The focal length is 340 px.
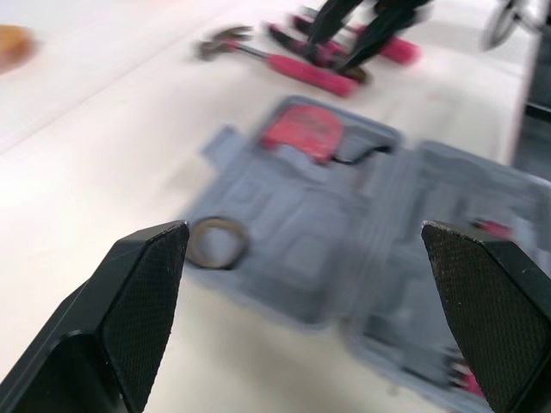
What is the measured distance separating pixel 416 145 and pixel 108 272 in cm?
30.9

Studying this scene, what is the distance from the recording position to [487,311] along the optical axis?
7.1 cm

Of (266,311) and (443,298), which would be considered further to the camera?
(266,311)

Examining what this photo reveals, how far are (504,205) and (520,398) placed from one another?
0.816ft

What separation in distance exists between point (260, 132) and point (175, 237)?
0.721 ft

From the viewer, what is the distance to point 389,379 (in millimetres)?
194

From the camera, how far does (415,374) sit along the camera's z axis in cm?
19.2

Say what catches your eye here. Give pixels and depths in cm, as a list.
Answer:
- case [283, 258]: 23.3 cm

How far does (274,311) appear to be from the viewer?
0.201 metres

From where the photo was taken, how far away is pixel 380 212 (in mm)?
250

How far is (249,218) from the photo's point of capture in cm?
25.0

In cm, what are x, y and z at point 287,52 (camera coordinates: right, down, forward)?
(1.2, -18.2, 40.3)

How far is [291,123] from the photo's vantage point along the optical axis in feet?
0.979

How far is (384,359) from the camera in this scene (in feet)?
0.602

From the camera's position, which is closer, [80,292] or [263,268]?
[80,292]

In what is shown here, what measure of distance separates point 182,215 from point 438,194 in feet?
0.636

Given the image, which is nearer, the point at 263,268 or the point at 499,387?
the point at 499,387

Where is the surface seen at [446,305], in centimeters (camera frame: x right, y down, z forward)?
(4.4, 2.6, 8.8)
